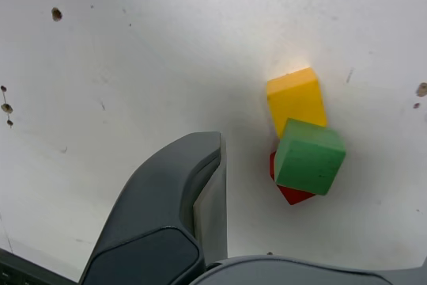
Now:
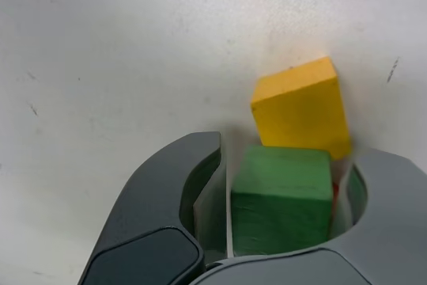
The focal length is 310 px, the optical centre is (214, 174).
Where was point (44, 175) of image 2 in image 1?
[102, 154]
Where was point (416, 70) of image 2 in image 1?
[363, 75]
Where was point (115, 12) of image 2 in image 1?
[173, 38]
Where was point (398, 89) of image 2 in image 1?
[353, 87]
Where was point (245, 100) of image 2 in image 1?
[257, 95]
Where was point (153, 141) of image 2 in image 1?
[191, 125]
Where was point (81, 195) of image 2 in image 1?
[130, 170]
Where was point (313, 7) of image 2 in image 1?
[301, 37]
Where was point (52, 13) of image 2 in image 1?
[128, 38]
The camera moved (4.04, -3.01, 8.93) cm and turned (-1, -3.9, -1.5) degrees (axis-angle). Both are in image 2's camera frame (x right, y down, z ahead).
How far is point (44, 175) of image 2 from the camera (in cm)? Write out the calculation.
Same point in image 1: (102, 154)
Lens distortion: small
With the camera's turn undone = (102, 154) rotated by (1, 3.9, 1.5) degrees = (126, 146)
Disparity in x = 126 − 44 = 82 px
Pixels from centre = 126 − 214 = -88 px
Depth = (focal length × move right − pixels from centre × move ahead) ÷ disparity = (310 × 4.04 − (-88) × 8.93) ÷ 82 = (1252.4 − (-785.84)) ÷ 82 = 2038.24 ÷ 82 = 24.9 cm
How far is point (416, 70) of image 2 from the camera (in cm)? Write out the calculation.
Same point in image 1: (363, 75)
Lens distortion: small
With the camera's turn undone = (363, 75) rotated by (1, 3.9, 1.5) degrees = (394, 70)
Disparity in x = 394 − 416 = -22 px
Pixels from centre = 394 − 214 = 180 px
Depth = (focal length × move right − pixels from centre × move ahead) ÷ disparity = (310 × 4.04 − 180 × 8.93) ÷ (-22) = (1252.4 − 1607.4) ÷ (-22) = -355 ÷ (-22) = 16.1 cm
